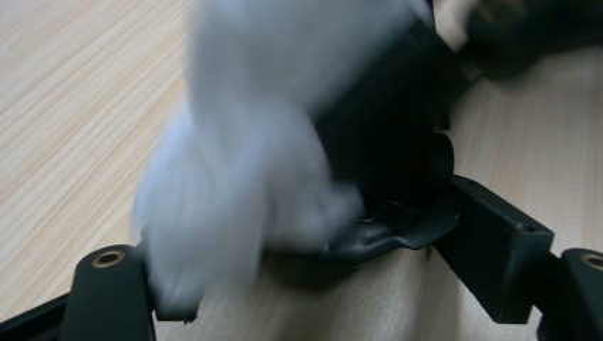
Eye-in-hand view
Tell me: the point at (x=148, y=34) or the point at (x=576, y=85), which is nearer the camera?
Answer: The point at (x=576, y=85) is closer to the camera.
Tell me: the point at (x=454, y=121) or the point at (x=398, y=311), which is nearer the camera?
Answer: The point at (x=398, y=311) is closer to the camera.
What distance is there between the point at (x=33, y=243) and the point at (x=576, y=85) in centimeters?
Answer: ~23.5cm
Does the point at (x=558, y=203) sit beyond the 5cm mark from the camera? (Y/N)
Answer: Y.
